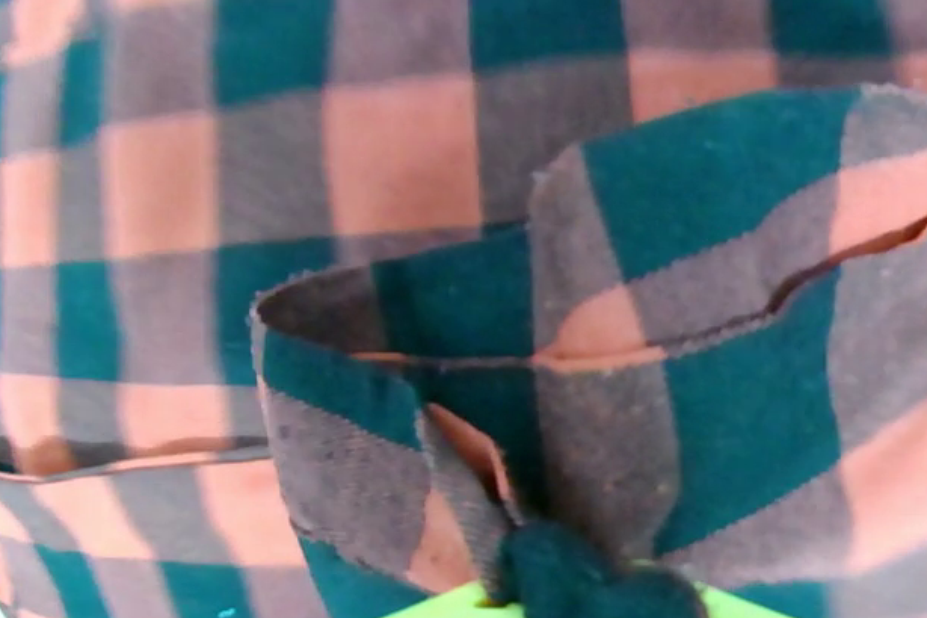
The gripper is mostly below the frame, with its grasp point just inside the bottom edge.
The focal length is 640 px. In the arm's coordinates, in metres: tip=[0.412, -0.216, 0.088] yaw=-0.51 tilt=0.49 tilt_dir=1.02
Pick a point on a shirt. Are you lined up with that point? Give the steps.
Shirt: at (659, 342)
Where the gripper would land: (575, 601)
Error right in the image ≈ 0.025 m
Error up in the image ≈ 0.036 m
Image right, in the arm's axes = (cos(yaw), sin(yaw)) = (cos(-0.51), sin(-0.51)) = (0.873, -0.488)
Image up, in the arm's axes = (-sin(yaw), cos(yaw)) = (0.488, 0.873)
Move = error right * image right + error up * image up = 0.025 * (0.873, -0.488) + 0.036 * (0.488, 0.873) = (0.039, 0.019) m
Target = tip + move = (0.412, -0.216) + (0.039, 0.019) = (0.451, -0.197) m
Distance to move = sqrt(0.039^2 + 0.019^2) = 0.043 m
Lined up (within 0.02 m)? 0.043 >= 0.02, so no
